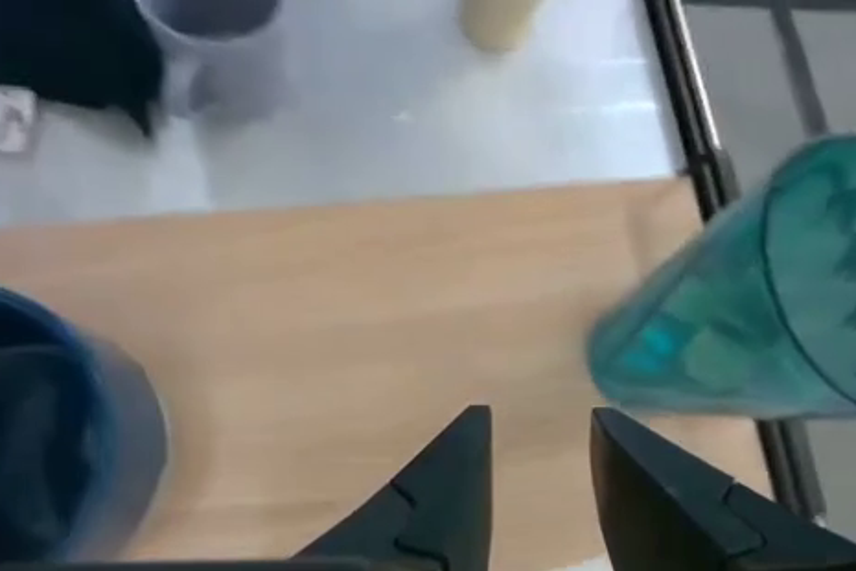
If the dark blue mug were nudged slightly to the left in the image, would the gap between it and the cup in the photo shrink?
No
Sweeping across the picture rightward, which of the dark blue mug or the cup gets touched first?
The dark blue mug
